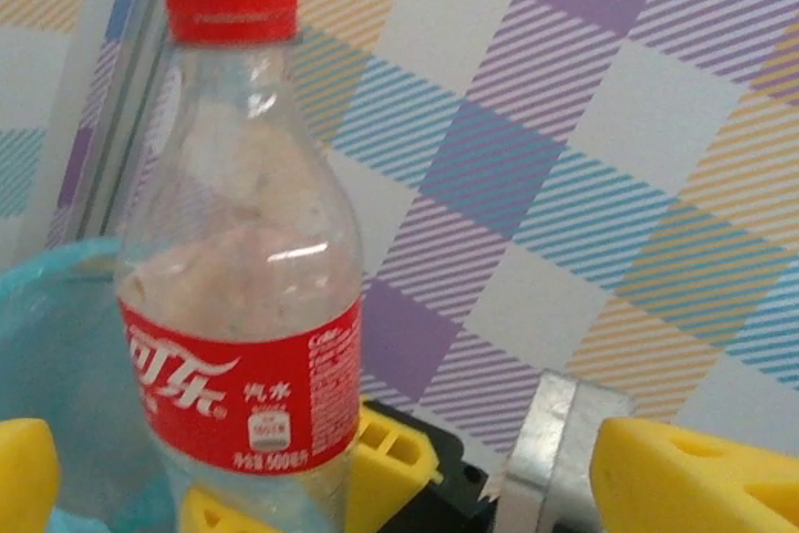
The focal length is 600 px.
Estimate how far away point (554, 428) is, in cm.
13.5
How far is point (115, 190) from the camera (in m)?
0.618
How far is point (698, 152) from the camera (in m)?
0.435
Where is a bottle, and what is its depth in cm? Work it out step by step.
Location: (241, 262)
Endpoints: (120, 254), (360, 260)
Span in pixels = √((360 - 120)² + (260 - 254)²) = 240 px
True span ≈ 6.0 cm
Distance from the camera = focal length × true span / span in pixels = 600 × 6.0 / 240 = 15.0 cm
